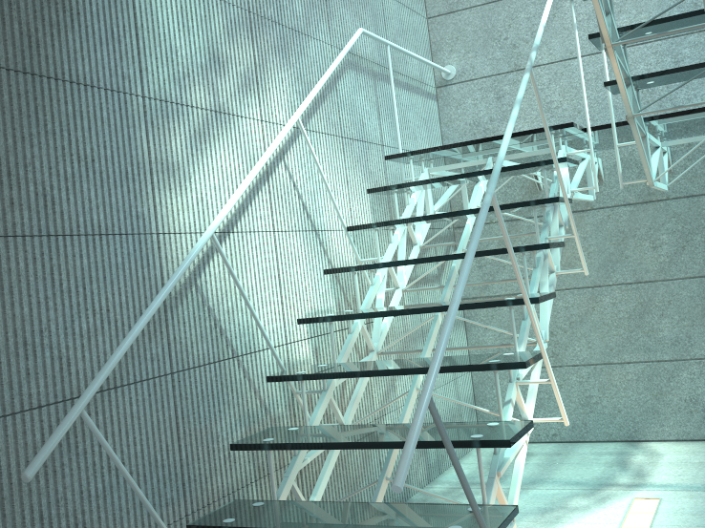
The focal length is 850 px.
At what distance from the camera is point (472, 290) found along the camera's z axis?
4760 millimetres

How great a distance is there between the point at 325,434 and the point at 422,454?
66.6 inches

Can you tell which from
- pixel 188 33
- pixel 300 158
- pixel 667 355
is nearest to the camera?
pixel 188 33

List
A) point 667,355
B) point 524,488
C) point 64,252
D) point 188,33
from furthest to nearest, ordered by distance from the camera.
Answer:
point 667,355, point 524,488, point 188,33, point 64,252

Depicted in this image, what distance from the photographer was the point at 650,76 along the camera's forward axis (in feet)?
10.7

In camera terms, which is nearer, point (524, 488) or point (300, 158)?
point (300, 158)

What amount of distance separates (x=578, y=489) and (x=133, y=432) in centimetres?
217

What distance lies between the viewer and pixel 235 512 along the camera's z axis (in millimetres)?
2333

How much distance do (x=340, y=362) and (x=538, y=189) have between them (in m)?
2.10

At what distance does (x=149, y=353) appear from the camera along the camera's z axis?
235cm

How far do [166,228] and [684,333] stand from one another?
2896mm

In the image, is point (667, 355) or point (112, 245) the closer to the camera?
point (112, 245)

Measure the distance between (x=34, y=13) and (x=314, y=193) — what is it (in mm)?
1450

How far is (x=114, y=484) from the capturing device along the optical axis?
218 centimetres

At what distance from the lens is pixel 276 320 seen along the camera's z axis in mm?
2980

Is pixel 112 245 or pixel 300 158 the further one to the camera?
pixel 300 158

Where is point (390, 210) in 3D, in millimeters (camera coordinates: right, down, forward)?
(178, -254, 4004)

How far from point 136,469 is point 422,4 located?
336cm

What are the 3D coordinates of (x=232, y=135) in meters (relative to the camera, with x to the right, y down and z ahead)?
(-0.41, -0.44, 2.84)

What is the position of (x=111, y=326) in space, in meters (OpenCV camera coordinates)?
(-0.63, 0.16, 2.23)

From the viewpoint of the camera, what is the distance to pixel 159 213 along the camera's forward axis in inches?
96.4

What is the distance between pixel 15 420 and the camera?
1920 mm

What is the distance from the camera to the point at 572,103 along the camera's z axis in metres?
4.47
